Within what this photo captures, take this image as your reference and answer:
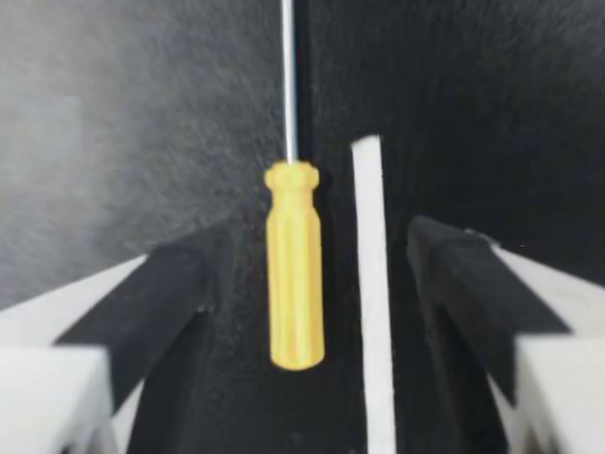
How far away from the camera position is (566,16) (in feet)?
0.779

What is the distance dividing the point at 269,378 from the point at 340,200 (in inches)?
2.69

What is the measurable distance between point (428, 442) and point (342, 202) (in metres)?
0.090

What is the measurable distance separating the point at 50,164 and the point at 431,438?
0.167 m

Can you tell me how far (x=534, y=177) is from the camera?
0.242m

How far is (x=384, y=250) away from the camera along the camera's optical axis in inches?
9.74

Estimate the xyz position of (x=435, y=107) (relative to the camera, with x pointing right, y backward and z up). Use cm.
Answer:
(4.5, -24.3, 4.1)

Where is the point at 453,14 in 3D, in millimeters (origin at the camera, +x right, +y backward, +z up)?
(50, -240, 71)

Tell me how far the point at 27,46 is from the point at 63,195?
0.054 meters

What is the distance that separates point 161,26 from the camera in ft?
0.814

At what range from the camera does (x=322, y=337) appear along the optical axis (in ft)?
0.802

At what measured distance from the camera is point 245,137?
249 millimetres

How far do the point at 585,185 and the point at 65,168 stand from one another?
0.592 feet

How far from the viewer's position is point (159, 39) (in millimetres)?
249

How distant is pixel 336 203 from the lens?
0.247 m

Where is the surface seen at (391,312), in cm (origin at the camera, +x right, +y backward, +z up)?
(3.1, -24.9, -3.0)

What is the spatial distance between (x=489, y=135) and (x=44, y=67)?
157 mm

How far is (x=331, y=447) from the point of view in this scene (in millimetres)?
255
